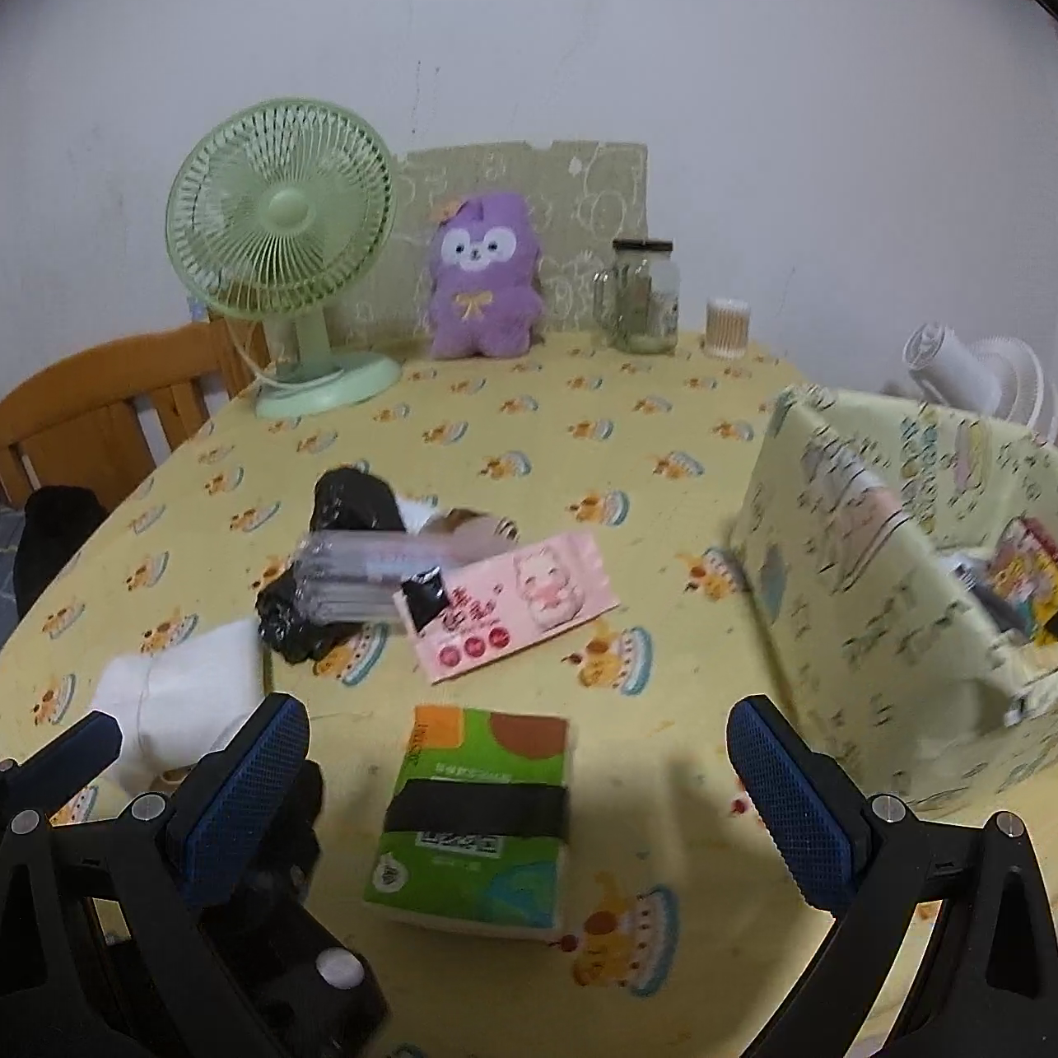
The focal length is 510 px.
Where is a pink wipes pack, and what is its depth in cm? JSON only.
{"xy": [509, 603], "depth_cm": 21.0}
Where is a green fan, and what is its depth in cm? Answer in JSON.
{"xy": [280, 205], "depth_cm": 31.2}
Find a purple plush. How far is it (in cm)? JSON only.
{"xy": [486, 305], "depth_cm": 53.0}
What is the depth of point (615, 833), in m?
0.146
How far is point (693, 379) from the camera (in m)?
0.479
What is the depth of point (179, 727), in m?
0.157
